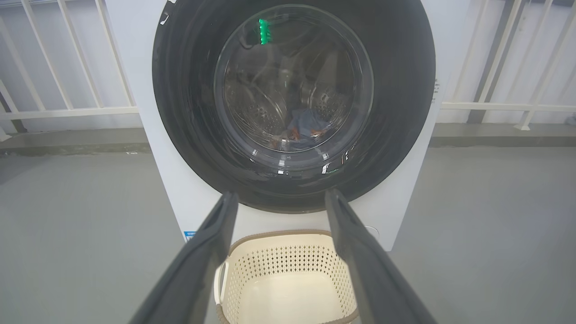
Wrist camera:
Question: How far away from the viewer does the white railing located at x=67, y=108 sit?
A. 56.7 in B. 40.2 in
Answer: B

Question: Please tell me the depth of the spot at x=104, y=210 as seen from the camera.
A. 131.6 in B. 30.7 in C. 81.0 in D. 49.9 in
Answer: B

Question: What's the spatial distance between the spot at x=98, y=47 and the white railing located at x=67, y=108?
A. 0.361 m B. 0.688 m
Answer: A

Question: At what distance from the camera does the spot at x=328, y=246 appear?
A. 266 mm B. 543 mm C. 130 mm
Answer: B

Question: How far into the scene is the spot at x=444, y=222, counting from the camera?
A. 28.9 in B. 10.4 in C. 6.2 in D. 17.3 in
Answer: A

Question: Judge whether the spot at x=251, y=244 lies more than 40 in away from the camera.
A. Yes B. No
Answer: B

